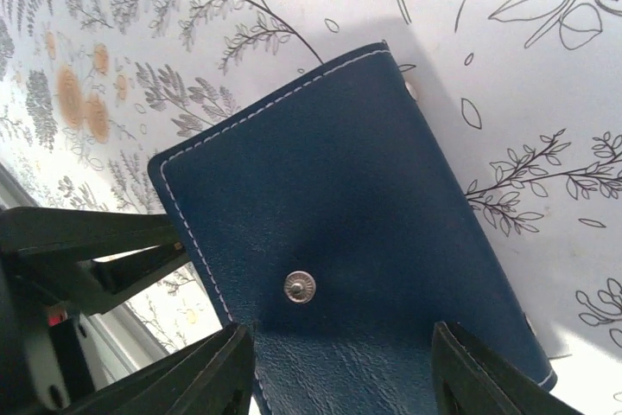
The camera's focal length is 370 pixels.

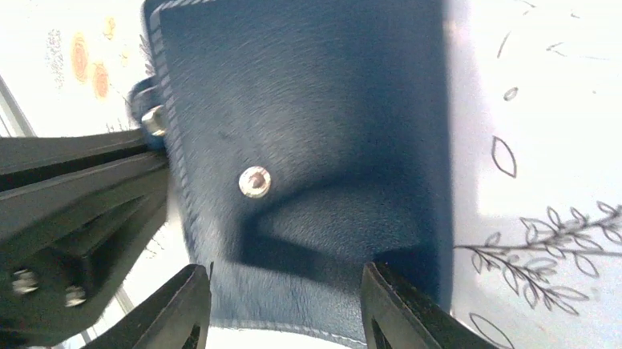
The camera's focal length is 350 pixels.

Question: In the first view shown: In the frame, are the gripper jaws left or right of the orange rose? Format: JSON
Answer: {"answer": "right"}

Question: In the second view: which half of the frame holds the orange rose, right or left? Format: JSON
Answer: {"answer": "left"}

